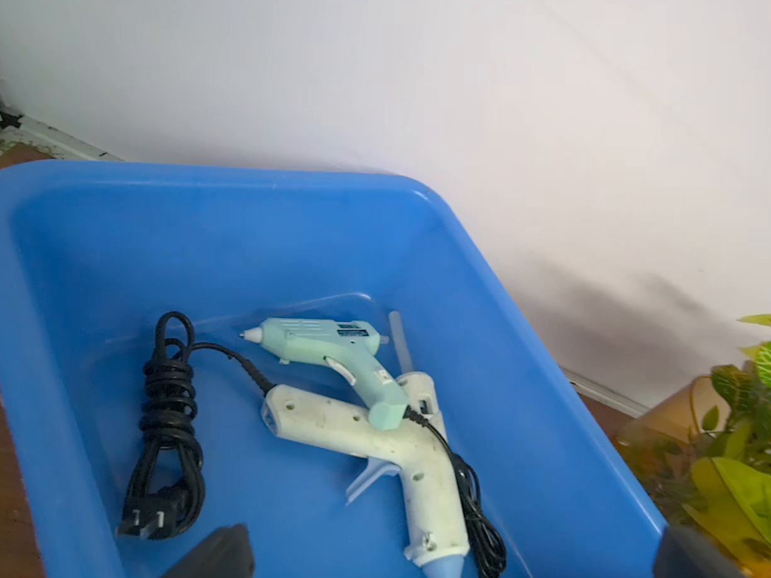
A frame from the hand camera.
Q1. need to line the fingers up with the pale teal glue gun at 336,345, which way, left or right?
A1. left

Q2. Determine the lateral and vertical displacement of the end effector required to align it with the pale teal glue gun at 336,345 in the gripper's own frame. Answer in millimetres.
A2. left by 89 mm, down by 106 mm

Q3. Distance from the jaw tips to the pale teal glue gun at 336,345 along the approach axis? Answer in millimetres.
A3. 232 mm

